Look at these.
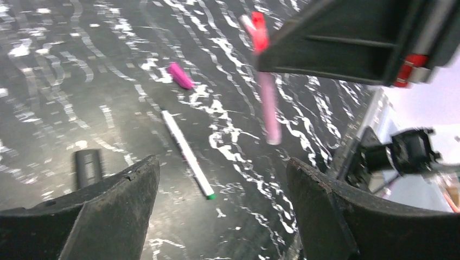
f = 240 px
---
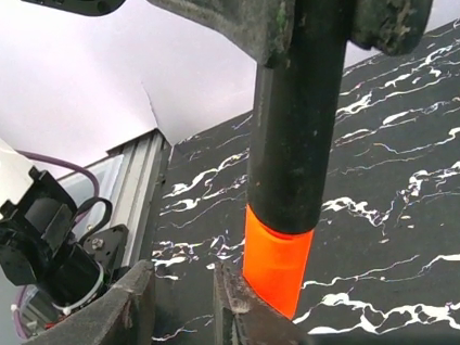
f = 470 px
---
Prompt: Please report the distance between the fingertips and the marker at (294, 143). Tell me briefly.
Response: Distance from the fingertips to the marker at (294, 143): 2.7 inches.

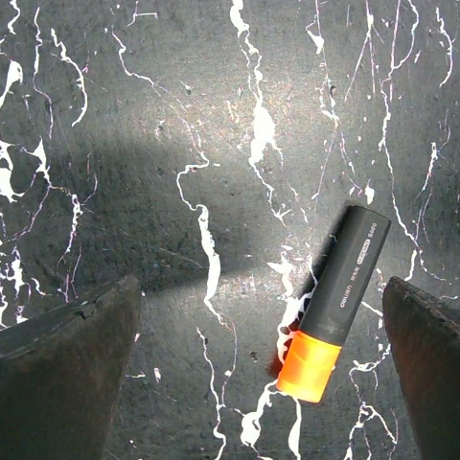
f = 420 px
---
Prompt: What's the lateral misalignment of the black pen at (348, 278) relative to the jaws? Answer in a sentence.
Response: Measured left/right from the fingertips, the black pen at (348, 278) sits 1.8 inches right.

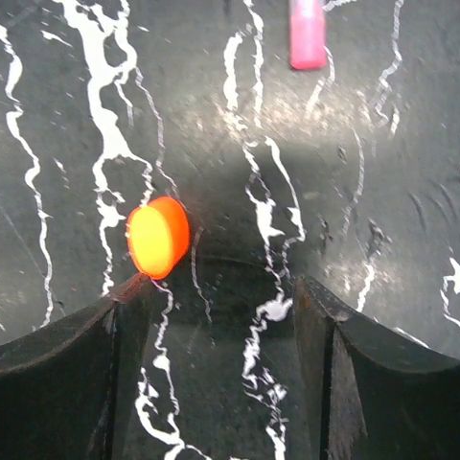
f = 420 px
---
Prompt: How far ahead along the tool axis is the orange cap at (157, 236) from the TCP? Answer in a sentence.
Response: Along the gripper's pointing direction, the orange cap at (157, 236) lies ahead of the fingertips by 0.4 inches.

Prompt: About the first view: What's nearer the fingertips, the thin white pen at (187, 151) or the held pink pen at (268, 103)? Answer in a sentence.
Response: Of the held pink pen at (268, 103) and the thin white pen at (187, 151), the fingertips are closer to the held pink pen.

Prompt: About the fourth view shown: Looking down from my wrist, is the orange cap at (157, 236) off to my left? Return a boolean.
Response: True

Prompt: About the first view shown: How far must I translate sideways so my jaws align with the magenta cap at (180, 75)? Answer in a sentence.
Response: In the left-right direction, the magenta cap at (180, 75) is displaced from the claw by 2.3 inches left.

